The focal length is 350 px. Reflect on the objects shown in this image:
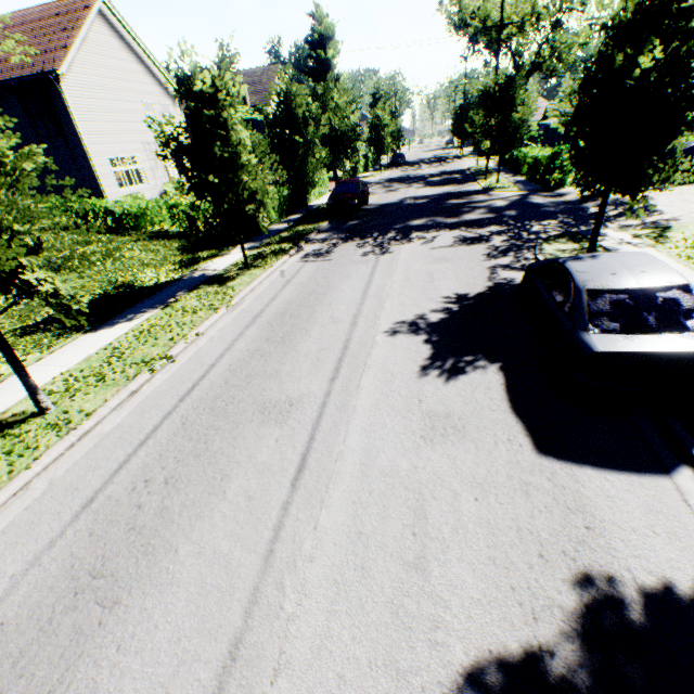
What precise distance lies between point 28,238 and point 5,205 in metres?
16.2

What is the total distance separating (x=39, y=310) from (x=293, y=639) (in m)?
12.0

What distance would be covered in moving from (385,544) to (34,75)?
28612 millimetres

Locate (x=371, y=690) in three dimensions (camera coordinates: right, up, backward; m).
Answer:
(0.20, -2.76, -2.79)

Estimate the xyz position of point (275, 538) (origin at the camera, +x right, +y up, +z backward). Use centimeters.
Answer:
(-81, -218, -395)

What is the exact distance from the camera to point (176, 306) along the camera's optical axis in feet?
33.5

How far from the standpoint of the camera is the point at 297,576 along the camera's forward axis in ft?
11.7

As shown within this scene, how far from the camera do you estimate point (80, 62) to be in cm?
2006

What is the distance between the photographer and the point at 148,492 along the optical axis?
184 inches

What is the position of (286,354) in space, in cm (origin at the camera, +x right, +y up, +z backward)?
(-129, -15, -745)

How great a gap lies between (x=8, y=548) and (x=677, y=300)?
9157mm

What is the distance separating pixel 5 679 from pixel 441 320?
8.07m

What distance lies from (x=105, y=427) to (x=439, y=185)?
28.2 meters

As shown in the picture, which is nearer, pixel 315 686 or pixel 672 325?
pixel 315 686

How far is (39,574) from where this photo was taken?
387cm

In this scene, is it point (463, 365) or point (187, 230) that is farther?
point (187, 230)

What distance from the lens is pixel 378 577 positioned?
3.50 m

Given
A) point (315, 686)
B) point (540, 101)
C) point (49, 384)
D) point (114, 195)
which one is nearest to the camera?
point (315, 686)

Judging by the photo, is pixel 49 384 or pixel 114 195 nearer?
pixel 49 384

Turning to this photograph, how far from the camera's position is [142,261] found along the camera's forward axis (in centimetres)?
1412

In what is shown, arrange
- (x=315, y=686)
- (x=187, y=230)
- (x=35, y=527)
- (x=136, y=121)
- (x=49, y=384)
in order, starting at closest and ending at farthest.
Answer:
1. (x=315, y=686)
2. (x=35, y=527)
3. (x=49, y=384)
4. (x=187, y=230)
5. (x=136, y=121)

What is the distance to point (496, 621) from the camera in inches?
122

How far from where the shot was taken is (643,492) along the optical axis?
4.01 m
